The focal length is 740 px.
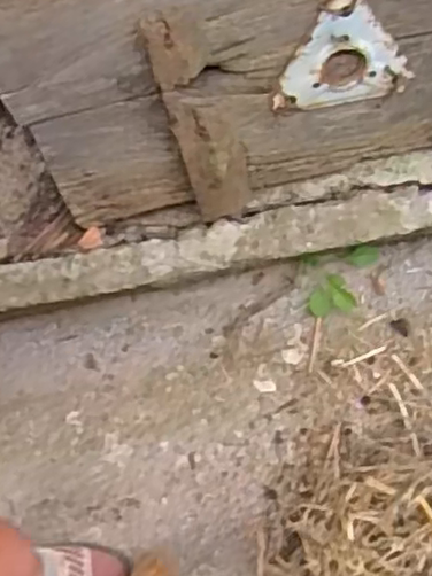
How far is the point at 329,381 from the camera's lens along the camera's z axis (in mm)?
1043

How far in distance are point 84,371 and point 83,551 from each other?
0.730ft

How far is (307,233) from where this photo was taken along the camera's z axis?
949 millimetres

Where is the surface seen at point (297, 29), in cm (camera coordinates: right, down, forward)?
(8.4, -27.4, 75.5)

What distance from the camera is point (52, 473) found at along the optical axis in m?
1.059

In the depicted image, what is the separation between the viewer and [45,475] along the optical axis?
1.059 m

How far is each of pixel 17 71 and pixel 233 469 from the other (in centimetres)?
57.9

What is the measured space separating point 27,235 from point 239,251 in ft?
0.883

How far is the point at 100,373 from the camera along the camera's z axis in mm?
1083

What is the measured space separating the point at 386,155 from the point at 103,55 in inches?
15.54

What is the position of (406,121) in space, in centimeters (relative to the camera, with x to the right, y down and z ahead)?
(23.5, -20.6, 88.6)

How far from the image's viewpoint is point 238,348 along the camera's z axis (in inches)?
41.97

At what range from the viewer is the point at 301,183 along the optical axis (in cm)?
95.6

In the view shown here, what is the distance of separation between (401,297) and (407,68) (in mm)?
357

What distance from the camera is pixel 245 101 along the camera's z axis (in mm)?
829

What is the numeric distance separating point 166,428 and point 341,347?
0.854 ft

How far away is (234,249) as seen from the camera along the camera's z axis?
0.956m

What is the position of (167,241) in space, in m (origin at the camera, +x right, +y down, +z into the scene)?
(-0.060, -0.061, 0.958)
